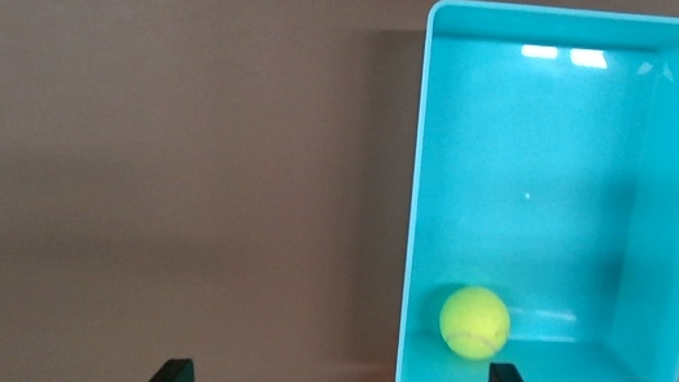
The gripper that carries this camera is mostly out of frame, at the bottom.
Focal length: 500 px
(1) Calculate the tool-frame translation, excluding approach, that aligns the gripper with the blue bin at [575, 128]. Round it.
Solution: Go 8in to the right and 3in up.
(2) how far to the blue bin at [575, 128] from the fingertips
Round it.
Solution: About 16in from the blue bin.
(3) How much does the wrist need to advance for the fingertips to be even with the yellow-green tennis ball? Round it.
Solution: About 11in.
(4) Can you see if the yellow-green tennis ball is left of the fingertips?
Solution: no
